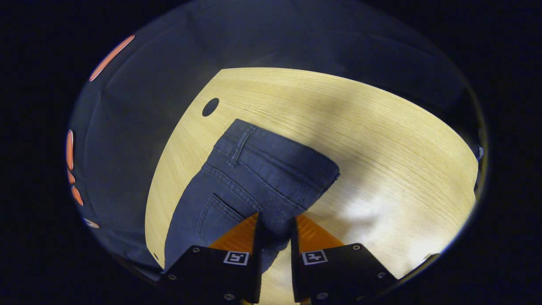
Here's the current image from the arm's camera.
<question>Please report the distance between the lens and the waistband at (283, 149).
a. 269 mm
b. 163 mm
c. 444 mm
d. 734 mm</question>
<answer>b</answer>
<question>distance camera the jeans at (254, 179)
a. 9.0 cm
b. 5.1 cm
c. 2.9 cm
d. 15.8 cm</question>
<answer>d</answer>
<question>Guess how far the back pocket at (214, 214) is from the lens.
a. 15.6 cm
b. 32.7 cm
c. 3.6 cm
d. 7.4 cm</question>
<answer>a</answer>
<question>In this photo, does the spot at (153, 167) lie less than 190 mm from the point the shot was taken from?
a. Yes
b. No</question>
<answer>b</answer>
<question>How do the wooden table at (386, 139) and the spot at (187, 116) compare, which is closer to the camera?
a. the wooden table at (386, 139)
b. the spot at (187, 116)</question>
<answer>a</answer>
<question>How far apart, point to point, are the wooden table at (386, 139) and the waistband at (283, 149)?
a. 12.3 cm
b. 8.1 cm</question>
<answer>a</answer>
